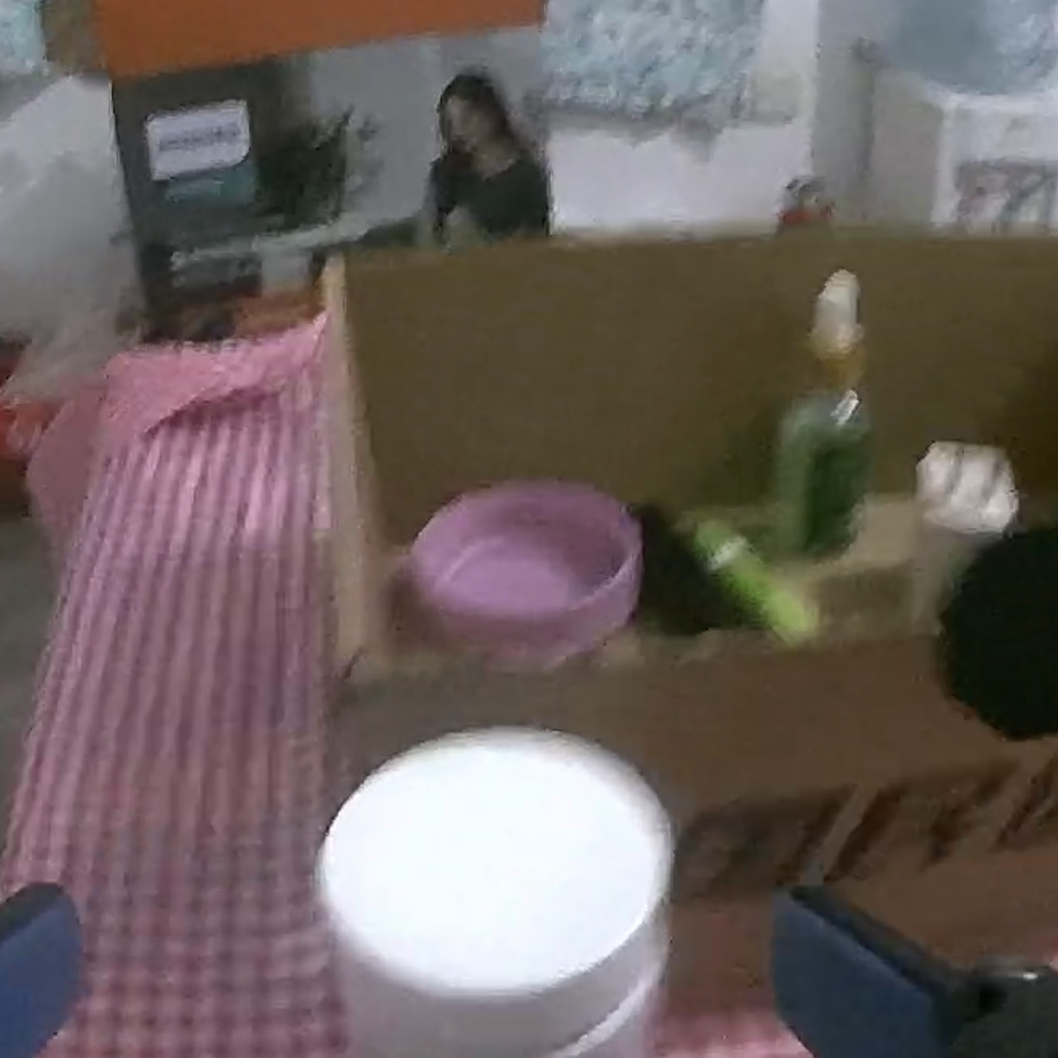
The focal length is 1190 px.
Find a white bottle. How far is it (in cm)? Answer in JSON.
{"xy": [492, 1002], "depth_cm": 15.7}
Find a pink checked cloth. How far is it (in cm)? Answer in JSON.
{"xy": [177, 683], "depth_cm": 38.5}
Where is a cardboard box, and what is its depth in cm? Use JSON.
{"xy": [864, 715], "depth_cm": 21.3}
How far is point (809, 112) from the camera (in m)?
1.743
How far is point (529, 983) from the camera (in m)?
0.156
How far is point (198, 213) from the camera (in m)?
1.147
